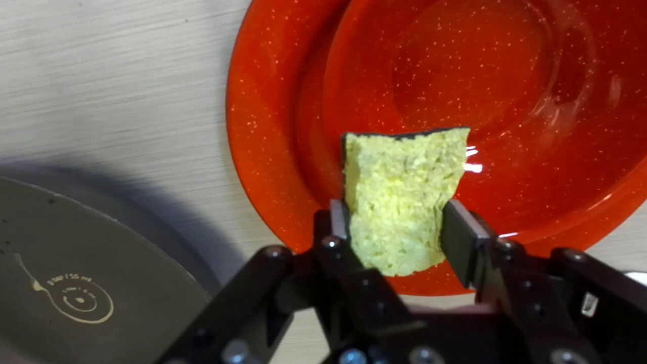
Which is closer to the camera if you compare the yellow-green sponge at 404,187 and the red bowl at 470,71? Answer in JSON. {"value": "yellow-green sponge"}
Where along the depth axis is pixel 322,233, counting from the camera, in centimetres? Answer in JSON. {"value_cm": 13.8}
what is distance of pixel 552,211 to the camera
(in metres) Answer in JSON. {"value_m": 0.209}
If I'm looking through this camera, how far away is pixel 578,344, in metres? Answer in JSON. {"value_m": 0.078}
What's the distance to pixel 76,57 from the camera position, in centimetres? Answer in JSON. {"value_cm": 22.3}
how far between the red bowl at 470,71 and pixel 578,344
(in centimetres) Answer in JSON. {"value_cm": 16.7}
